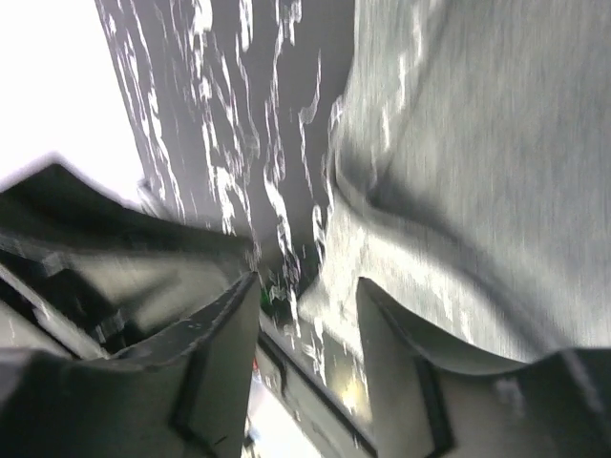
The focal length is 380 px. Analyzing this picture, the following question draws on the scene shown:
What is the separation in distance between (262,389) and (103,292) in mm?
425

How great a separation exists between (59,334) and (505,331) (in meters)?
0.20

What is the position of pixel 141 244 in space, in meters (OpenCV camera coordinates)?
(-0.082, 0.006, 0.183)

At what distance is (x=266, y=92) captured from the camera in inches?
8.94

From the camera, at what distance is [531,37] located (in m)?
0.11

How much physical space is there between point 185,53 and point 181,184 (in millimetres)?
176

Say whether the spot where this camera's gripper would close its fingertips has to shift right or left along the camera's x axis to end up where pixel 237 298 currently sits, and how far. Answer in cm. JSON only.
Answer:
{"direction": "left", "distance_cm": 2.0}

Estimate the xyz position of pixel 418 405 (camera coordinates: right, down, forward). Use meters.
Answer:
(0.019, 0.030, 0.064)

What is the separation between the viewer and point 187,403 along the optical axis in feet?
0.21

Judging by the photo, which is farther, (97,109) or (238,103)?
(97,109)

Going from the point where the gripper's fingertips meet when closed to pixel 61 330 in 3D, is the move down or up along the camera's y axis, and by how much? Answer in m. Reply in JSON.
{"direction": "down", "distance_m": 0.026}

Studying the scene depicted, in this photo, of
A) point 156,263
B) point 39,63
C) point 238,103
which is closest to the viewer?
point 156,263

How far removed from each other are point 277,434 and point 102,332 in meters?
0.51

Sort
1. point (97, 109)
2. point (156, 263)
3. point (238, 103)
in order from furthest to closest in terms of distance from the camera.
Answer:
point (97, 109) > point (238, 103) > point (156, 263)

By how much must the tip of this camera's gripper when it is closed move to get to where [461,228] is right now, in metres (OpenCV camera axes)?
(0.067, -0.021, 0.010)

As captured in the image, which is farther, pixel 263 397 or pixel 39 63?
pixel 263 397

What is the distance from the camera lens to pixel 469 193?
0.492 ft

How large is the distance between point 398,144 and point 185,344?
0.418 ft

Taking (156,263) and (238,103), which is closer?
(156,263)

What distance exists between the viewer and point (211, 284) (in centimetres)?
19.0

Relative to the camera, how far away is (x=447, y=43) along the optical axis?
13.1cm

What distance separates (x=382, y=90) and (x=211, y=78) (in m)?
0.16

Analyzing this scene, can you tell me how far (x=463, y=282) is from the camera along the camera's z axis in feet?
0.56

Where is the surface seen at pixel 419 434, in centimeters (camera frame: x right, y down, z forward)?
(1.9, 3.6, 6.5)

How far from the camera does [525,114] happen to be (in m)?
0.12

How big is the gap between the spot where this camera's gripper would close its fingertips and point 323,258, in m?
0.11

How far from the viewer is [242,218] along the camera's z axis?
0.34 metres
